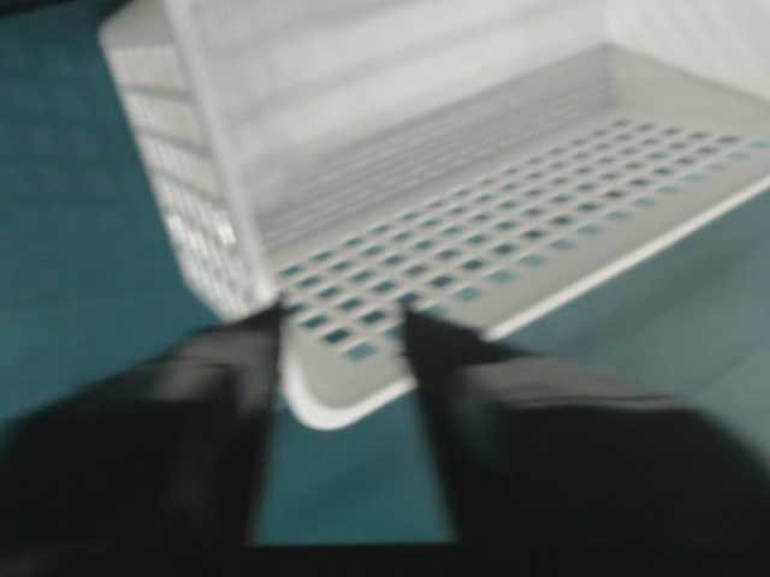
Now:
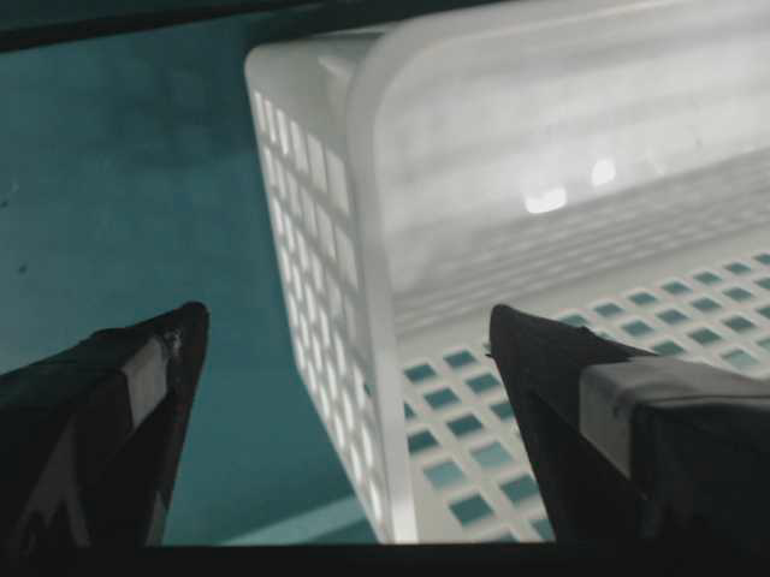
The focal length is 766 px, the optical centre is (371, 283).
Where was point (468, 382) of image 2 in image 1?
[330, 268]
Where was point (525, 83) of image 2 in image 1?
[334, 29]
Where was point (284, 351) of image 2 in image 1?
[177, 273]
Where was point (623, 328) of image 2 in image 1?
[449, 212]
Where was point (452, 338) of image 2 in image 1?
[315, 245]
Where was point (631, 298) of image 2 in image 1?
[454, 192]
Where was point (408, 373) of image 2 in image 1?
[283, 271]
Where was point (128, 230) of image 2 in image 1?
[27, 180]
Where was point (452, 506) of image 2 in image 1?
[326, 341]
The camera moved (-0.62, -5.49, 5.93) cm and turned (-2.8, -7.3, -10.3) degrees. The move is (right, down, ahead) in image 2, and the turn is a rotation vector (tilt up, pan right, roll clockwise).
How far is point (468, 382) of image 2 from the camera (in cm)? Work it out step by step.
Same point in image 1: (330, 268)
Lens distortion: small
Without the rotation = (330, 268) rotated by (2.8, 7.3, 10.3) degrees = (434, 232)
Parallax in y = 232 - 382 = -150 px
Pixels from centre = 232 - 283 = -51 px
Depth = (focal length * move down - pixels from centre * move ahead) / parallax = (766 * (-5.49) - (-51) * 5.93) / (-150) = (-4205.34 - (-302.43)) / (-150) = -3902.91 / (-150) = 26.0 cm
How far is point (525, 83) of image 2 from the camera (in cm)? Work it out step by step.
Same point in image 1: (334, 29)
Lens distortion: small
Without the rotation = (334, 29) rotated by (2.8, 7.3, 10.3) degrees = (482, -8)
Parallax in y = -8 - 83 = -91 px
Pixels from centre = -8 - 283 = -291 px
Depth = (focal length * move down - pixels from centre * move ahead) / parallax = (766 * (-5.49) - (-291) * 5.93) / (-91) = (-4205.34 - (-1725.63)) / (-91) = -2479.71 / (-91) = 27.2 cm
